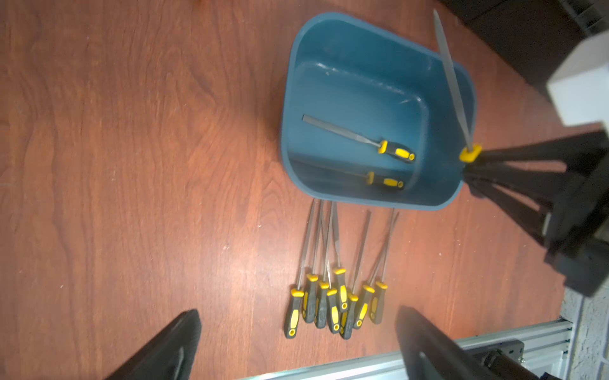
The approach depth from the fingertips to the shallow teal-blue plastic storage box seen at (366, 81) is about 10.2 inches.
In this camera frame, the fingers aim at the shallow teal-blue plastic storage box seen at (366, 81) once they move up.
The off-center distance of the shallow teal-blue plastic storage box seen at (366, 81) from the gripper centerline is 3.5 inches right.
